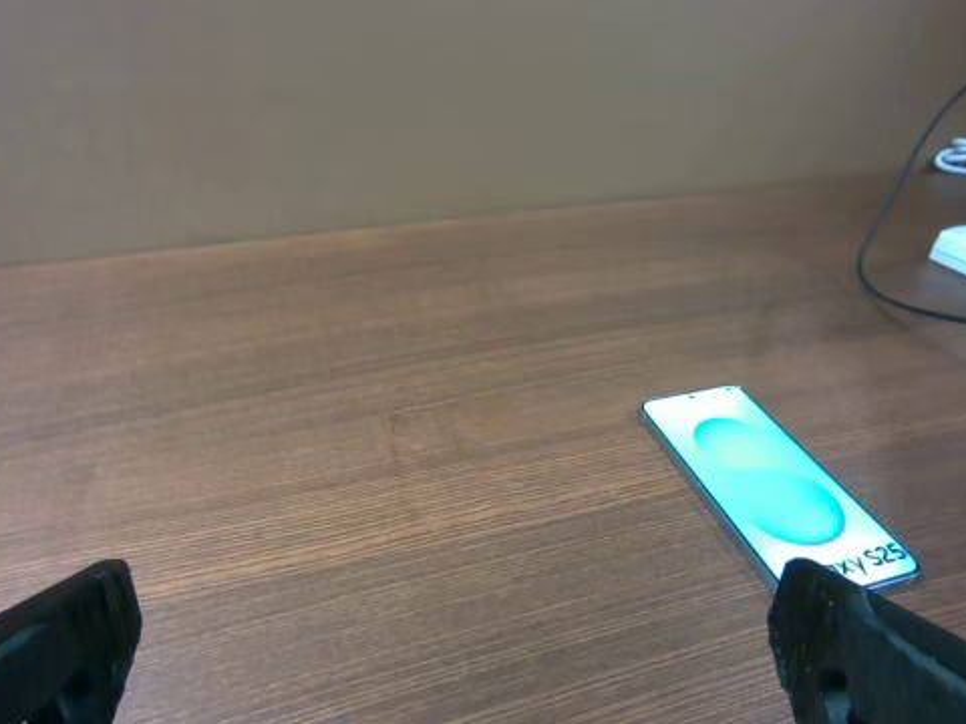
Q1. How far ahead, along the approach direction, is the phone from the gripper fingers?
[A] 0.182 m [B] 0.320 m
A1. A

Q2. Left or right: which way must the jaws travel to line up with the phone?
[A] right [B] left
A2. A

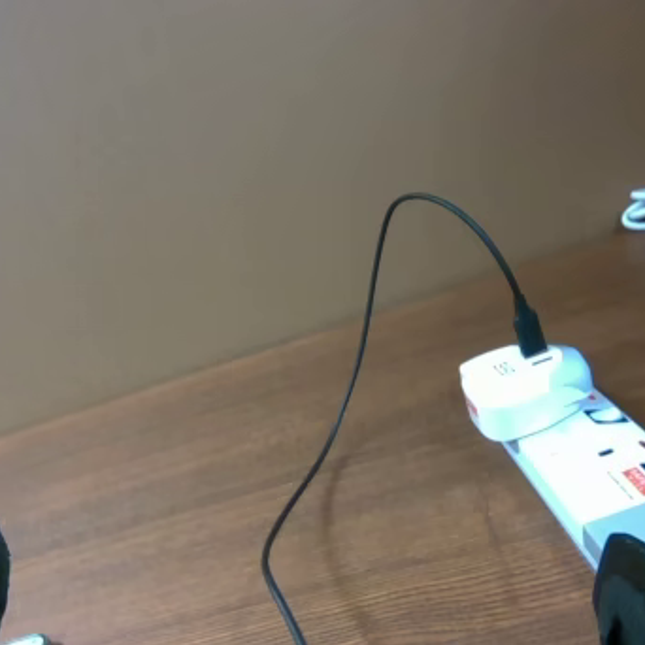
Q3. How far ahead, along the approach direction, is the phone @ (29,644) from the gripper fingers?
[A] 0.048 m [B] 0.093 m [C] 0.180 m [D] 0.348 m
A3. C

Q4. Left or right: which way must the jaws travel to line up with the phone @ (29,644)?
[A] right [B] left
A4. B

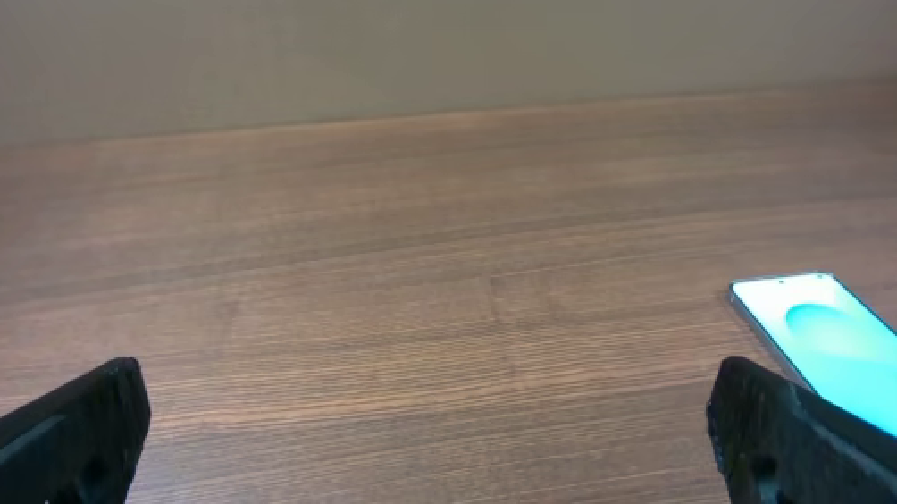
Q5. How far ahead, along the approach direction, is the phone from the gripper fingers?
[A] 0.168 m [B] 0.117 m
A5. A

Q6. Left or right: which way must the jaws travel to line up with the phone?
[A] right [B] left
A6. A

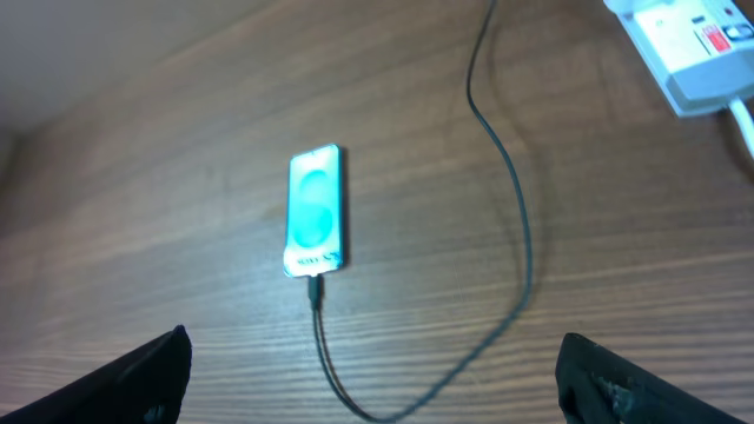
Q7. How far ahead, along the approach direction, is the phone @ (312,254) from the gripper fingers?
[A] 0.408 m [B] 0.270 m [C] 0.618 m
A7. B

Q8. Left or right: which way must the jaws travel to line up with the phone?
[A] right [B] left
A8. B

